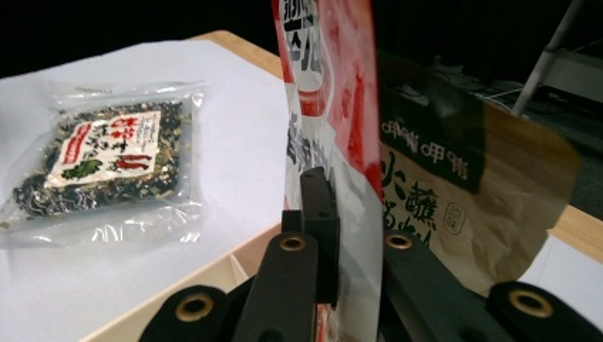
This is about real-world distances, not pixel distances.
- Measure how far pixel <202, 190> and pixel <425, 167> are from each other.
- ~23.9 centimetres
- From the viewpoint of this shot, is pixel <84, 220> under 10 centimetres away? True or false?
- false
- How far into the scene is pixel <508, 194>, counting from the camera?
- ~11.1 centimetres
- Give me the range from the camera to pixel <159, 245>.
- ~26.4 centimetres
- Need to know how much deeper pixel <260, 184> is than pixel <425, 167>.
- ~18.8 centimetres
